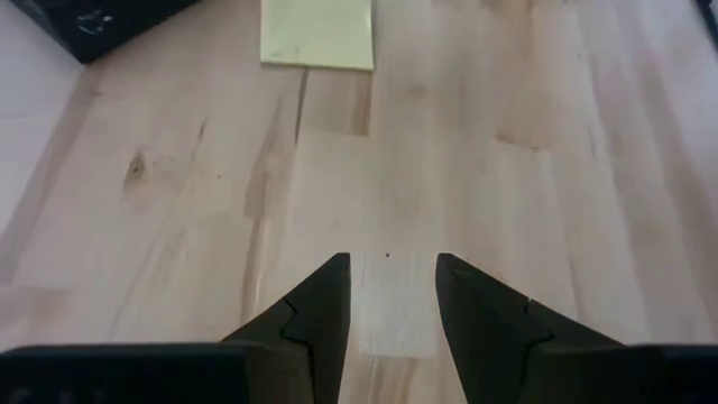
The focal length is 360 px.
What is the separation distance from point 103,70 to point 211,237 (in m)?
0.13

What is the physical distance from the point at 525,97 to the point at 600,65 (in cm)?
8.9

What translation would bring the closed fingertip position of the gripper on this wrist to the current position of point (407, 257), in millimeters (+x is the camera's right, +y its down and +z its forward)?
(16, 10, 96)

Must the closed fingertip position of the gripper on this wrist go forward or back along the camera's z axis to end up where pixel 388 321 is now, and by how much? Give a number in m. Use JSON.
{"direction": "forward", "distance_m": 0.081}

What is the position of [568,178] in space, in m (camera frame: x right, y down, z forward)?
(0.141, -0.018, 0.247)

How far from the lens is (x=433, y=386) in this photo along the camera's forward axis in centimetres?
18.2

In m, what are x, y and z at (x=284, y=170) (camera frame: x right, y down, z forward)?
(-0.046, -0.021, 0.213)

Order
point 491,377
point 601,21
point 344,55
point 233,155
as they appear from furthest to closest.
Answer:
point 601,21 > point 344,55 > point 233,155 > point 491,377

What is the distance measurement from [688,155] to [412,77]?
0.22 meters

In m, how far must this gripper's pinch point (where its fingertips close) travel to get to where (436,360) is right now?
0.10

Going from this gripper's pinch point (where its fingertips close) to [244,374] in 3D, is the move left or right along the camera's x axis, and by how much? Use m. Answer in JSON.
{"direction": "left", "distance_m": 0.021}

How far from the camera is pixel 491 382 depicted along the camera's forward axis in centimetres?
7.1

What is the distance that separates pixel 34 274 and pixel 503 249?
0.24 meters

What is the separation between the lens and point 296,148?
22.0 centimetres

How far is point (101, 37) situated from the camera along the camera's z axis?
8.36 inches

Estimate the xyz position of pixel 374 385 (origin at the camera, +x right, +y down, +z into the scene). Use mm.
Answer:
(6, 88, 177)

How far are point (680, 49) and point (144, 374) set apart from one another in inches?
17.77

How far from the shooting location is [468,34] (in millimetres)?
284

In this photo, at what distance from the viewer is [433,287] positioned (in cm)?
20.1

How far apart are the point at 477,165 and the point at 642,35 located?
23.4cm

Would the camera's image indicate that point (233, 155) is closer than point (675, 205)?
Yes

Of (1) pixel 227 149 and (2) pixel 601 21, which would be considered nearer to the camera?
(1) pixel 227 149

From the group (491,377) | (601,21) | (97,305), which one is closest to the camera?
(491,377)

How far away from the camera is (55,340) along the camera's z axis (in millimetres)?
162

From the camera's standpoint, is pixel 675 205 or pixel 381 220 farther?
pixel 675 205

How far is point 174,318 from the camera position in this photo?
17.3cm

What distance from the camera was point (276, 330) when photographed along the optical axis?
0.06 meters
